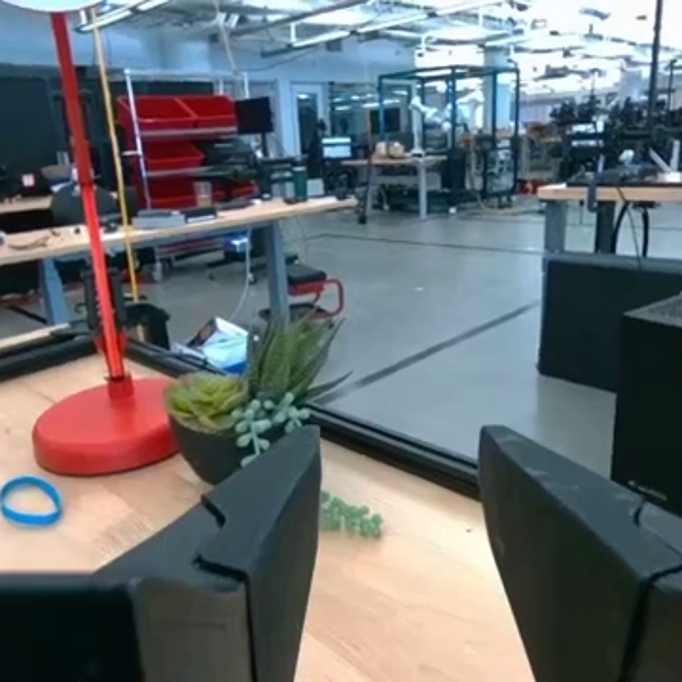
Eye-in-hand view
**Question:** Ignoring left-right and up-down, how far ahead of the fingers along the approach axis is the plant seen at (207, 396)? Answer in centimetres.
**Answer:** That'd be 30.0 centimetres.

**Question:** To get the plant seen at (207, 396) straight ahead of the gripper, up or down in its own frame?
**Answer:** It's down.

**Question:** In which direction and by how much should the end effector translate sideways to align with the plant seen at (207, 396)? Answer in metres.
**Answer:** Something like 0.105 metres left.

